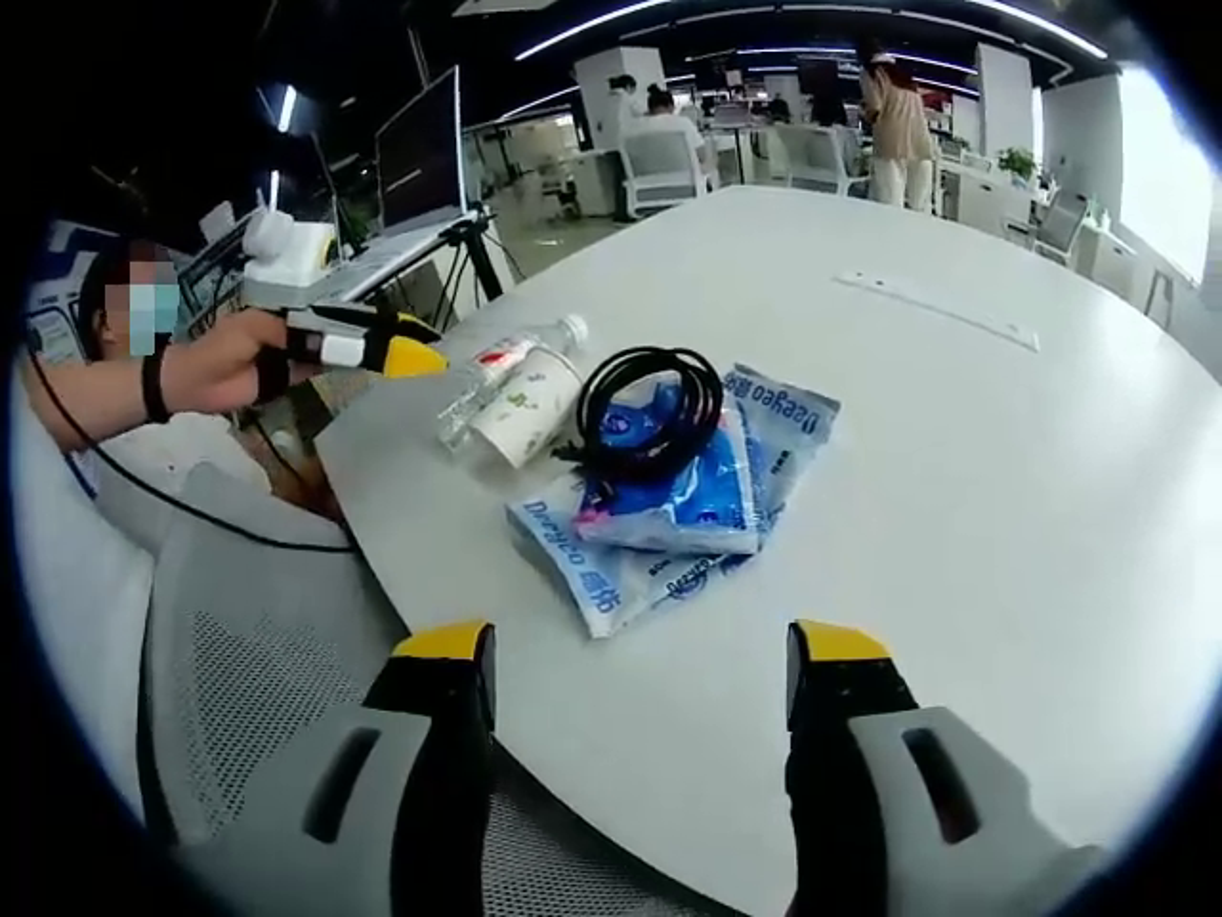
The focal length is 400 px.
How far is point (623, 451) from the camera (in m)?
0.26
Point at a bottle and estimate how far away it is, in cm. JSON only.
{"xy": [489, 367], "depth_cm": 32.6}
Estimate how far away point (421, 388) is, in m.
0.43
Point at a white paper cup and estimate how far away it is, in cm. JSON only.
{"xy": [531, 405], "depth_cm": 27.9}
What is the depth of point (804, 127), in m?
1.78
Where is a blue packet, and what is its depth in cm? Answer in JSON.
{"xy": [613, 583], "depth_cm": 21.2}
